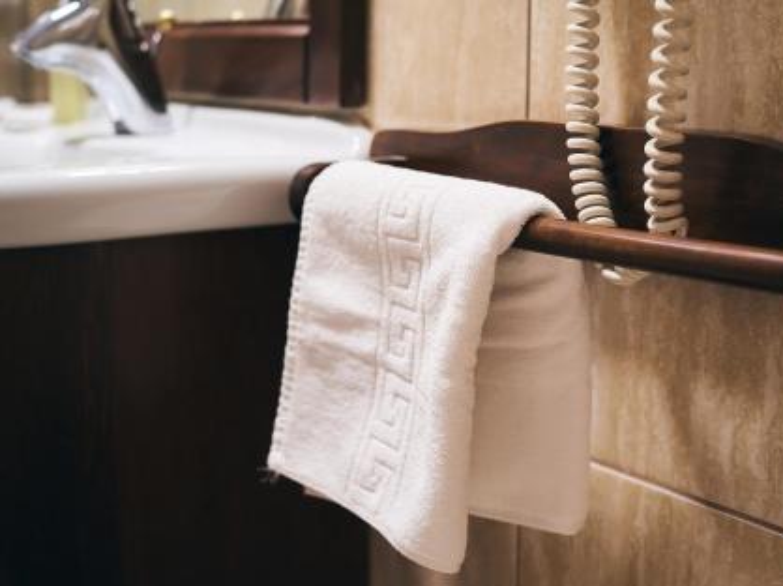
Operator: Edge to edge, how wide is the hanging towel at x=433, y=362? (in inches) Don't use digits.
Robot: ten inches
Operator: Find the depth of the hanging towel at x=433, y=362. (in inches) Don't use digits.
Robot: forty inches
